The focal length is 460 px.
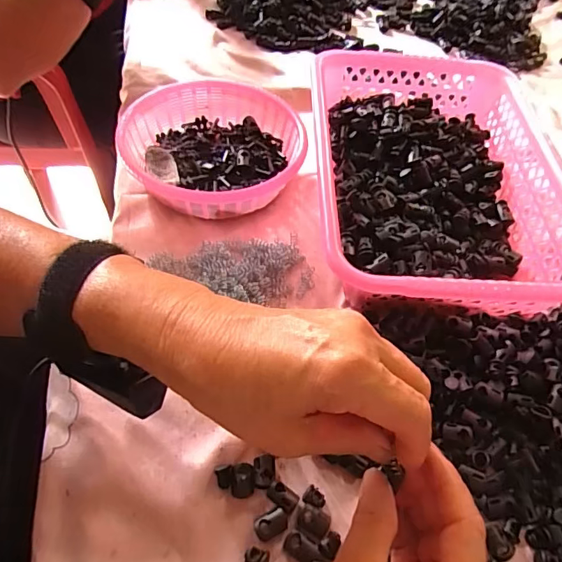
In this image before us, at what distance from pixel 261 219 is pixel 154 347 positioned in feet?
0.814

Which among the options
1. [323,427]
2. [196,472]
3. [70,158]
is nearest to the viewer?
[323,427]

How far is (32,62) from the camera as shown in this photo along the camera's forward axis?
0.559 metres

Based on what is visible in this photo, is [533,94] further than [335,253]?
Yes

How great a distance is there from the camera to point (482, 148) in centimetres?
47.7

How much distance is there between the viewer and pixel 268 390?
20.0 cm

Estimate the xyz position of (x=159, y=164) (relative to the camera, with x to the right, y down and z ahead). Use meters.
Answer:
(-0.115, -0.110, 0.448)

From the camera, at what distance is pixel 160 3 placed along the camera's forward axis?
662mm

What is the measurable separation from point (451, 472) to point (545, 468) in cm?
12.0

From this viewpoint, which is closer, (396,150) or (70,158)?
(396,150)

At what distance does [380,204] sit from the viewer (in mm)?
401

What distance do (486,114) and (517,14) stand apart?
0.298 metres

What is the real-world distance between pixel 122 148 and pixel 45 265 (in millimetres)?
208

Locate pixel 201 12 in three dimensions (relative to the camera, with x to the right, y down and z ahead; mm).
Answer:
(-112, -379, 664)

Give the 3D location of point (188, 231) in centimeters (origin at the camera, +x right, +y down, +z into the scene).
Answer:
(-8.3, -4.4, 42.3)

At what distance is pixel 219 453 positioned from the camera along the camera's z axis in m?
0.305

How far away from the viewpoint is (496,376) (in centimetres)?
33.5

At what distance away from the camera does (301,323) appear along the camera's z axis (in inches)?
8.49

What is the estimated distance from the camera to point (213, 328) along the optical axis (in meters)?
0.215

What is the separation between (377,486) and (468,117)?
16.68 inches

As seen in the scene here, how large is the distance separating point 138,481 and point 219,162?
0.296 m

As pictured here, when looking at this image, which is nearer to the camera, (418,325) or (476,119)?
(418,325)

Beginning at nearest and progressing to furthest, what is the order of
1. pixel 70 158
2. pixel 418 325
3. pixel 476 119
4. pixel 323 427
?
1. pixel 323 427
2. pixel 418 325
3. pixel 476 119
4. pixel 70 158
